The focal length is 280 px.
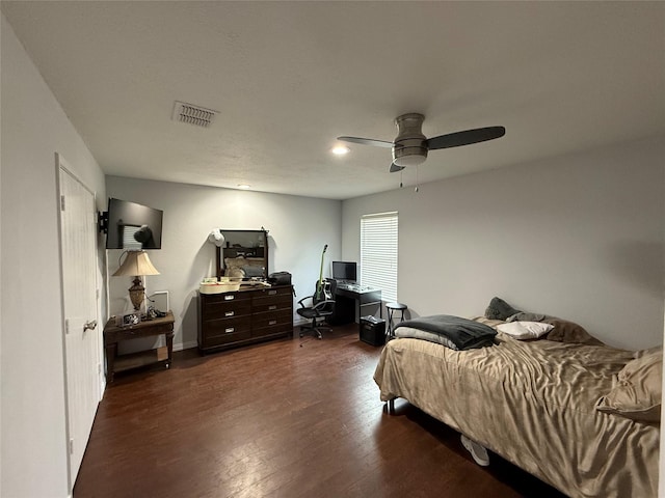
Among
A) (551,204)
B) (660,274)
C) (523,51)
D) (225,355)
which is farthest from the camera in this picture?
(225,355)

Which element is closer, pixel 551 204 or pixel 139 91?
pixel 139 91

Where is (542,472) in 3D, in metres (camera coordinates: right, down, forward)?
(1.27, 1.35, 1.67)

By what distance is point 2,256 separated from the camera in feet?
3.21

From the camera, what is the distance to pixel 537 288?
3.00m

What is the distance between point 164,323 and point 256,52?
326cm

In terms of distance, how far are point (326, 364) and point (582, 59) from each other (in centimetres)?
352

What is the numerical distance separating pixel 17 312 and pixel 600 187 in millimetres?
4100

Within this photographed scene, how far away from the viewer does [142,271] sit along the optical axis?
320 cm

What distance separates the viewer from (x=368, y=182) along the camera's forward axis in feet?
13.1

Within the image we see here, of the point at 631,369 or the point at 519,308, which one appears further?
the point at 519,308

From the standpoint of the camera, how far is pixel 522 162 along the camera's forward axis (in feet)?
10.0

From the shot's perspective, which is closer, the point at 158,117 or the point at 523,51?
the point at 523,51

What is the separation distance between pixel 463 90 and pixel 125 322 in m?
3.99

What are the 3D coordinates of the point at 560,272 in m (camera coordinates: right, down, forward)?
(2.34, 0.24, 2.83)

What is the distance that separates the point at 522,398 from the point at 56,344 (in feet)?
9.22

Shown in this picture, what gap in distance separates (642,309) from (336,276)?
12.9 feet

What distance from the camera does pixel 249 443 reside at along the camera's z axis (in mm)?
2178

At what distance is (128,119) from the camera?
1922 millimetres

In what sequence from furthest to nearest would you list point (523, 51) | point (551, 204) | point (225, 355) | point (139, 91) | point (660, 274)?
point (225, 355), point (551, 204), point (660, 274), point (139, 91), point (523, 51)

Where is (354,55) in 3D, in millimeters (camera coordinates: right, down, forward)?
(102, -885, 1263)

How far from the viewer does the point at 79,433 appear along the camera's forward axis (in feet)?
6.32

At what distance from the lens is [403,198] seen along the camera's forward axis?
448cm
